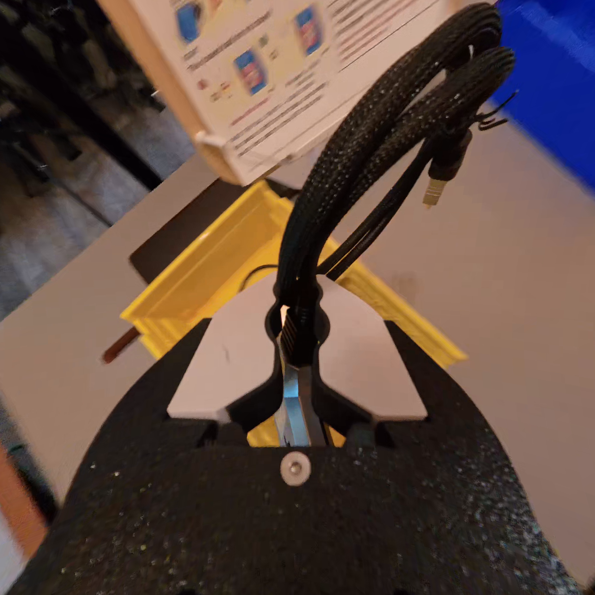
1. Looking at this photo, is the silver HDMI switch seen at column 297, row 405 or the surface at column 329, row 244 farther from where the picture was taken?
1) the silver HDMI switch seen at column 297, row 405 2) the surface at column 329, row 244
2
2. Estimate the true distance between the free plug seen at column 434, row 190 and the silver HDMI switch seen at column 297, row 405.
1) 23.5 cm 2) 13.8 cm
2
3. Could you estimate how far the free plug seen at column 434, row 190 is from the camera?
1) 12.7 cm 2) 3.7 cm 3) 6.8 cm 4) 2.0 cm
1
